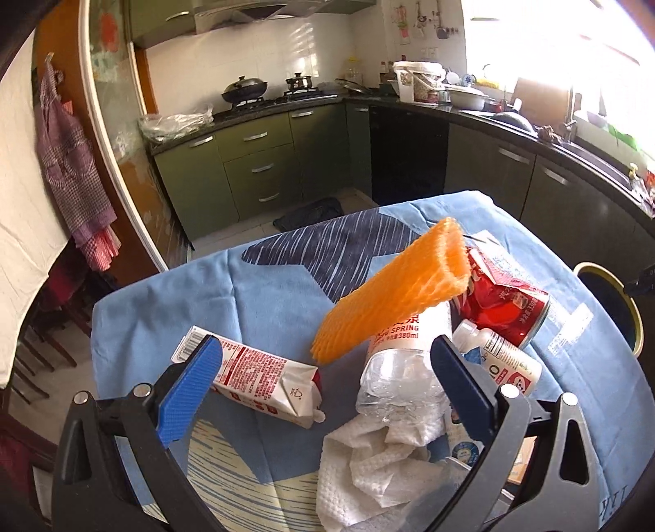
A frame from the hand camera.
[request] Let me know whether the dented red can at (507, 298) is farther from the camera than 0.09 m. Answer yes or no.
[reply] yes
[request] Which is the more distant of the blue tablecloth at (172, 310) and the red-and-white milk carton at (262, 380)?
[reply] the blue tablecloth
[request] So which is further, the spot at (347, 283) or the crumpled paper towel at (376, 462)?
[reply] the spot at (347, 283)
